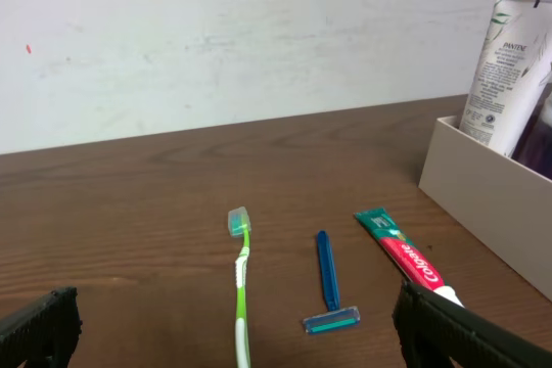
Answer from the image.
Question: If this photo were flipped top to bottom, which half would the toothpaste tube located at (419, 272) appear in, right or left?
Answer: right

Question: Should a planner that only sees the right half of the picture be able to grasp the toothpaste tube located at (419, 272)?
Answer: yes

